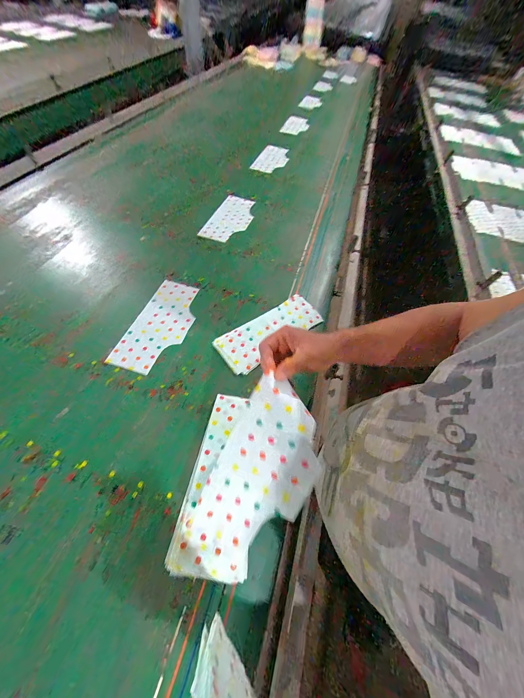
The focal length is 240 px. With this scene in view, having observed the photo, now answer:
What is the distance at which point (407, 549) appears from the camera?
226mm

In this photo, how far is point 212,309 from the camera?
2.178ft

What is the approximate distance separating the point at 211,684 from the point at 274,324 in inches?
22.44

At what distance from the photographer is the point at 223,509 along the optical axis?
37.1cm

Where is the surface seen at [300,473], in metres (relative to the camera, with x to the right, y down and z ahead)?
(0.054, 0.177, 0.339)

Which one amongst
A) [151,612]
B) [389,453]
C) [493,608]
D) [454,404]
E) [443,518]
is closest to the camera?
[493,608]

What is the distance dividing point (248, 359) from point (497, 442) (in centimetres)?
44.6

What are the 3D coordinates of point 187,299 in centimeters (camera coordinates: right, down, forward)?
(-20.6, -13.9, 66.6)

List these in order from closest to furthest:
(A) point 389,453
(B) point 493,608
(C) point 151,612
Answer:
1. (B) point 493,608
2. (A) point 389,453
3. (C) point 151,612

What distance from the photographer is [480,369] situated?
0.234m

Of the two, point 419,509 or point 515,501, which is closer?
point 515,501

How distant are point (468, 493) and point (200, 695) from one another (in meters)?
0.273

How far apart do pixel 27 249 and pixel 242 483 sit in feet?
3.178

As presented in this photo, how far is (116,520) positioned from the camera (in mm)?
398

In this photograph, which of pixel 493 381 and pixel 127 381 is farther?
pixel 127 381

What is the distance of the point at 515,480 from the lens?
6.94 inches

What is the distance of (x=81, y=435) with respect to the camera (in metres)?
0.455

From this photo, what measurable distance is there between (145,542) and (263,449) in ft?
0.859

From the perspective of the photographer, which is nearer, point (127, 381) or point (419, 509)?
point (419, 509)

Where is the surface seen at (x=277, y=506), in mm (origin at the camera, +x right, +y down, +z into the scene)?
(23, 225, 343)

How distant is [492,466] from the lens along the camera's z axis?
0.192m

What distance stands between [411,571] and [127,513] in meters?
0.422

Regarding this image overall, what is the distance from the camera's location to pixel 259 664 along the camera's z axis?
32.2 cm
